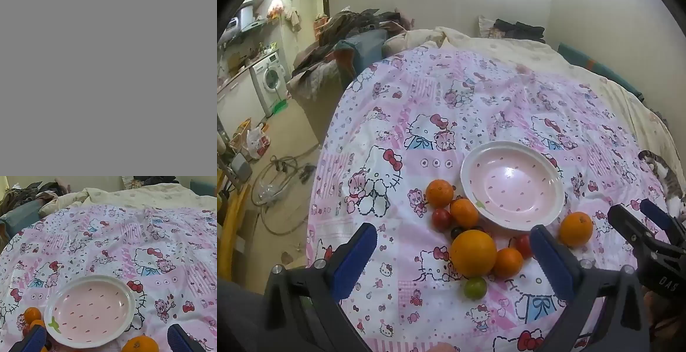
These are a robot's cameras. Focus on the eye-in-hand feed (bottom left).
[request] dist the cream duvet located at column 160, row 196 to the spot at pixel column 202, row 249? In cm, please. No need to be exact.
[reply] Straight line: 83cm.
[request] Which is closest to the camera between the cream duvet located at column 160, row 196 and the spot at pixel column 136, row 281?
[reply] That would be the spot at pixel column 136, row 281.
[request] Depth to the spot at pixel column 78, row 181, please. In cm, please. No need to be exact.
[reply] 142cm, roughly.
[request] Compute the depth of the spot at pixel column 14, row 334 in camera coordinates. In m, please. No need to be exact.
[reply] Estimated at 0.26m.
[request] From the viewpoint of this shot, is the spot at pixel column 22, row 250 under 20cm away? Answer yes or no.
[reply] no
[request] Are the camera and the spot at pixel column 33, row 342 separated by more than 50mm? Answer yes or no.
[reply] yes
